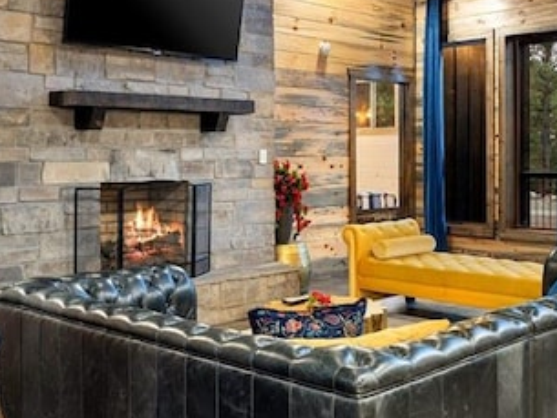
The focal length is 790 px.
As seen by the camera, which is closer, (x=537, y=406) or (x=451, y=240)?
(x=537, y=406)

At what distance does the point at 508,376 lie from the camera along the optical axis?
2.52 m

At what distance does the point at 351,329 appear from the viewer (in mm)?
3556

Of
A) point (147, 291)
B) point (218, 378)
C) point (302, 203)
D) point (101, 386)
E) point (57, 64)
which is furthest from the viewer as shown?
point (302, 203)

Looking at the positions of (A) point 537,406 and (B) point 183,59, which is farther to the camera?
(B) point 183,59

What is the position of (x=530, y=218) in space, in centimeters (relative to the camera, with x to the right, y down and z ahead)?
(272, 10, 831)

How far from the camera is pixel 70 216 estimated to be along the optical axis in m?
5.60

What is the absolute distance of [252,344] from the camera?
2.36 m

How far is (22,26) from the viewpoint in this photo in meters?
5.31

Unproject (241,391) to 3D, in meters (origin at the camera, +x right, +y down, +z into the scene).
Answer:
(-0.10, 0.53, 2.33)

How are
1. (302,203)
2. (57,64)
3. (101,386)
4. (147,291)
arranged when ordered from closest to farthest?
1. (101,386)
2. (147,291)
3. (57,64)
4. (302,203)

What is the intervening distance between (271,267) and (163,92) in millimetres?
1726

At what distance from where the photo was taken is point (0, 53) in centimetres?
521

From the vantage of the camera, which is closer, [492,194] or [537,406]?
[537,406]

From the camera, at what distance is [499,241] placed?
8.43 m

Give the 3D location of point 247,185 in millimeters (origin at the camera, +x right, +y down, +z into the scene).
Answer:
(-259, -207, 6745)

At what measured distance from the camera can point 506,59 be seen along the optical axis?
827 centimetres

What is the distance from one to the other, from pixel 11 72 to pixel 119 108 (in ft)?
2.46

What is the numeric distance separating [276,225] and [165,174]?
1566 mm

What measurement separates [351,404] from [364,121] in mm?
8364

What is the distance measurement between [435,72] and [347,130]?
4.24ft

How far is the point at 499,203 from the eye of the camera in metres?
8.41

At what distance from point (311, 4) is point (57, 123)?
337cm
